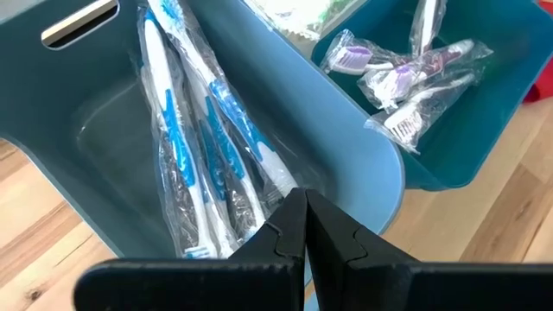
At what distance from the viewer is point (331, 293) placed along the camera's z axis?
72mm

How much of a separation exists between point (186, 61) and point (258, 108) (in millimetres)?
66

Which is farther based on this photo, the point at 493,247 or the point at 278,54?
the point at 493,247

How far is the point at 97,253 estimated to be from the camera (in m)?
0.18

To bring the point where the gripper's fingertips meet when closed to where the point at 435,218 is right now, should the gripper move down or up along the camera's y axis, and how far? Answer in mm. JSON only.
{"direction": "down", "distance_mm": 31}

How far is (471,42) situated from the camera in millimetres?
252

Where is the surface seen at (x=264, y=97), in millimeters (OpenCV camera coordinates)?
(-10, -45, 206)

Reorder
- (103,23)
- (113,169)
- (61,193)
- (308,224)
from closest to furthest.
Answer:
1. (308,224)
2. (61,193)
3. (103,23)
4. (113,169)

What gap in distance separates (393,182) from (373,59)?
92 millimetres

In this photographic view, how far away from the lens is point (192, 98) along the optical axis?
18.4 centimetres

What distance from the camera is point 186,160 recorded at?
17.2 centimetres

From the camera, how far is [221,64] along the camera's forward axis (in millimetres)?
212

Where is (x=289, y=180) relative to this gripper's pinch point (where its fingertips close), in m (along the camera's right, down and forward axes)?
(-0.002, -0.003, 0.086)

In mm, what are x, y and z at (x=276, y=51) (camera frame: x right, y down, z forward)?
(-1, -63, 165)

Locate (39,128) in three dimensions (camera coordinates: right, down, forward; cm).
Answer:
(-14.1, -1.8, 16.4)

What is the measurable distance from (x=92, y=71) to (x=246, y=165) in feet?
0.40

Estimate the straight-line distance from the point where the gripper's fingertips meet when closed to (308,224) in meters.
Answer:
0.02

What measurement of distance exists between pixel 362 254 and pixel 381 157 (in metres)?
0.11

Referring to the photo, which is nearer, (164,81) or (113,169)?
(164,81)

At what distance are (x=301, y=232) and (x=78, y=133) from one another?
0.20 metres

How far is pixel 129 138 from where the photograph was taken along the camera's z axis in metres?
0.20

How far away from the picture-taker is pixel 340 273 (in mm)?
63

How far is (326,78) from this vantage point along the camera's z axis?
15.4 cm

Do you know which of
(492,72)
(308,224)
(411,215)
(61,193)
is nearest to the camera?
(308,224)

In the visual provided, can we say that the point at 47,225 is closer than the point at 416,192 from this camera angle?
Yes

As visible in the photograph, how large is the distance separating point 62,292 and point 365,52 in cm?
24.7

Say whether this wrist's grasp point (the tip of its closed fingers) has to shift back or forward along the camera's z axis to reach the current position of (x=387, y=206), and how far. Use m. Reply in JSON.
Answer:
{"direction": "forward", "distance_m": 0.037}
